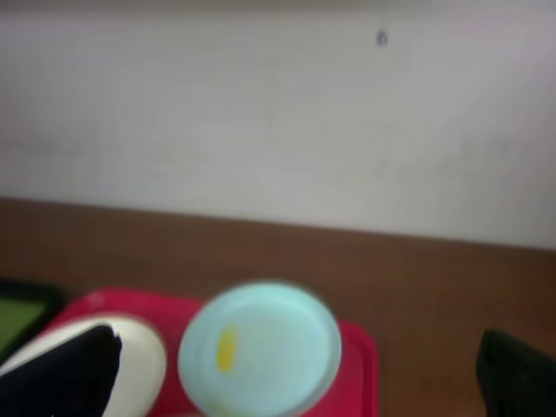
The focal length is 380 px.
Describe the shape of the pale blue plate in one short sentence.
The pale blue plate is round.
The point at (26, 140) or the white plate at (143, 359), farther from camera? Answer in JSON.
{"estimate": "point at (26, 140)"}
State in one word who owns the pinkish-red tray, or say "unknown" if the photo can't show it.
Unknown
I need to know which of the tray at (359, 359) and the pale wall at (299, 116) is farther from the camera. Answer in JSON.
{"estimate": "pale wall"}
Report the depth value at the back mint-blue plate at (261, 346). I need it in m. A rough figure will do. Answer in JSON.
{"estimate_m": 0.46}
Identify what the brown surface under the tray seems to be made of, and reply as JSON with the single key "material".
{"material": "wood"}
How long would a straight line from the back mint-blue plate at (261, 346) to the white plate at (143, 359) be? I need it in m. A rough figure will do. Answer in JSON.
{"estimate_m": 0.14}
